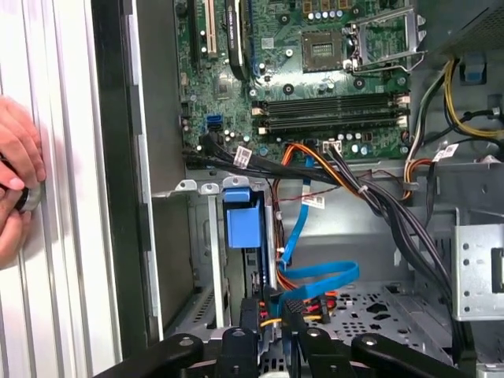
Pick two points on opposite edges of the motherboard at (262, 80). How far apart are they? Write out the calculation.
Actual span ≈ 24.4 cm
Edge pixels: (179, 80), (408, 80)
Span in pixels = 408 - 179 = 229 px
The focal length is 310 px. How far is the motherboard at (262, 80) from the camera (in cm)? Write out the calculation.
Depth = focal length × actual span / span in pixels = 310 × 24.4 / 229 = 33.0 cm
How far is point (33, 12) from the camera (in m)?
0.381
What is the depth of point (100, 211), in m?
0.388
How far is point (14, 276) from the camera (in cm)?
40.6
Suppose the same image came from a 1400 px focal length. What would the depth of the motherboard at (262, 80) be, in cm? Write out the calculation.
Depth = focal length × actual span / span in pixels = 1400 × 24.4 / 229 = 149.2 cm
